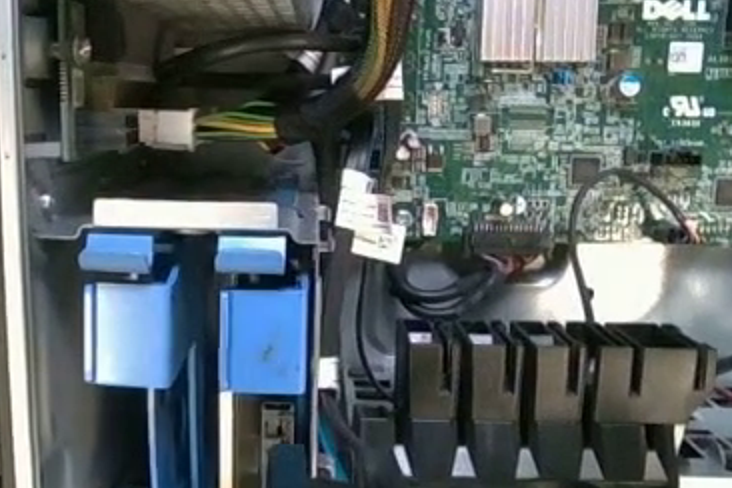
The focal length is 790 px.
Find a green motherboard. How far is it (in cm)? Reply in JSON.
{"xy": [635, 41], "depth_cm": 30.9}
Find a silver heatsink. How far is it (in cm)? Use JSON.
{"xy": [539, 1], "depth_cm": 29.9}
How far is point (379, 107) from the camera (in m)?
0.270
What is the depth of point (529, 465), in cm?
25.4
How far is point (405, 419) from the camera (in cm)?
26.3
